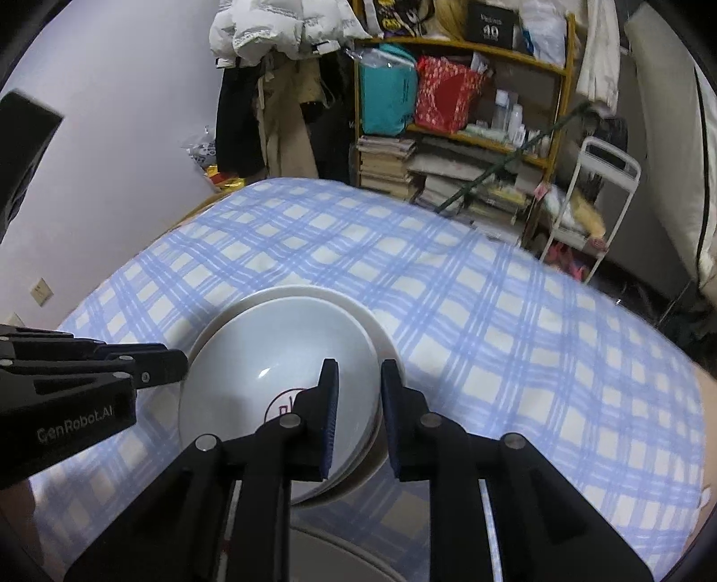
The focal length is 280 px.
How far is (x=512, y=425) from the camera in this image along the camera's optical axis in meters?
0.167

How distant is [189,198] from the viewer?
3.236 ft

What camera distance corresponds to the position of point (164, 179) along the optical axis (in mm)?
837

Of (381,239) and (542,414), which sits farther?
(381,239)

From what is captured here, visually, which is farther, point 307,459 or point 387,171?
point 387,171

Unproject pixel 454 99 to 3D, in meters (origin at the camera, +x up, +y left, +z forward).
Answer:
(0.605, -0.297, 0.651)

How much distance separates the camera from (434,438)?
0.212 feet

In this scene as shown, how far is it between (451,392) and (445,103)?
33.65 inches

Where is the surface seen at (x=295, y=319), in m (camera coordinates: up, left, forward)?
(-0.012, 0.033, 0.144)

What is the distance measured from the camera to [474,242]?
316mm

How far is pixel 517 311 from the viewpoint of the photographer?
249 millimetres

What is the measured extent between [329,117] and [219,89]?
1.661ft

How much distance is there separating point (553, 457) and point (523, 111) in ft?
3.484

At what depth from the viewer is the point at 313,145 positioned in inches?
36.95

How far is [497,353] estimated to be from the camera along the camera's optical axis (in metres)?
0.216

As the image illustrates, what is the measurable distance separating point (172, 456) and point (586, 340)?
0.394 m
